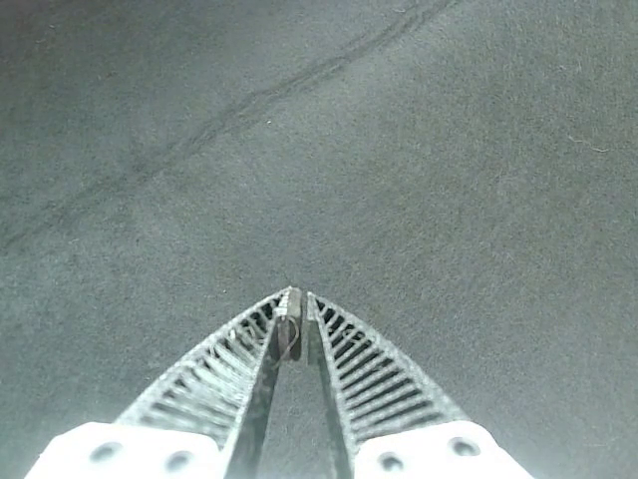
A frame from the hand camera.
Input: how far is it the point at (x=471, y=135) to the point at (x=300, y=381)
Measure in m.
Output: Approximately 0.185 m
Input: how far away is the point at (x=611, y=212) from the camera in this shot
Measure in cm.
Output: Approximately 27.3 cm
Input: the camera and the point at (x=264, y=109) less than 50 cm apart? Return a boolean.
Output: True
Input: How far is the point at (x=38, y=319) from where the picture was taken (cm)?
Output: Approximately 23.0 cm
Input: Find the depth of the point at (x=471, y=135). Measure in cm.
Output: Approximately 29.0 cm
